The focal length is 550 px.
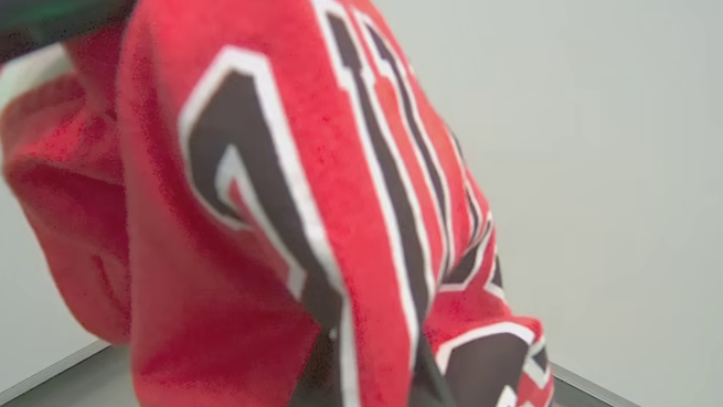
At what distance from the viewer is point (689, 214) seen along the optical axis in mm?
567

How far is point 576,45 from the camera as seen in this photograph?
586 mm

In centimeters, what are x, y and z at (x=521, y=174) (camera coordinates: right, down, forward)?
(19.1, -3.2, 66.3)

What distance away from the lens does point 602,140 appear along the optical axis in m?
0.598

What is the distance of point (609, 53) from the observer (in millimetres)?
570

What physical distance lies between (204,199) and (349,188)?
0.076 feet

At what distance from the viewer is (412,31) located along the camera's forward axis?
2.264ft

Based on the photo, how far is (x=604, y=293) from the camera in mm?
645

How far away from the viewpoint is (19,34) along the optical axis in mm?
71

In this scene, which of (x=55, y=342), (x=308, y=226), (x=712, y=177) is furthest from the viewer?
(x=55, y=342)

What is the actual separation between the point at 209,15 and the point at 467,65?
61.4 cm

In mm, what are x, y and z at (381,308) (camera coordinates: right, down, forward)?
(3, 15, 77)

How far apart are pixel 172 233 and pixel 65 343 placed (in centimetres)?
66.6

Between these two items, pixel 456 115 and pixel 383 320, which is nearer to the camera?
pixel 383 320

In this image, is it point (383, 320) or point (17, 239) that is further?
point (17, 239)

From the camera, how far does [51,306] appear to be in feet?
2.006

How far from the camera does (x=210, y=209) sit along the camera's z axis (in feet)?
0.281

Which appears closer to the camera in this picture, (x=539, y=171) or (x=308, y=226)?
(x=308, y=226)

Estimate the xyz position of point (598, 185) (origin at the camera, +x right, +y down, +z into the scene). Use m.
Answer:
(0.263, -0.018, 0.615)

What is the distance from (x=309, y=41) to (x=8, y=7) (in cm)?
3.7

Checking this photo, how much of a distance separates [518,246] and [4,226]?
583 mm

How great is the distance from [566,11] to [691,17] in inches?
4.48

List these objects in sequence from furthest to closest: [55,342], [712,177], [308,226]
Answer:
[55,342] > [712,177] > [308,226]
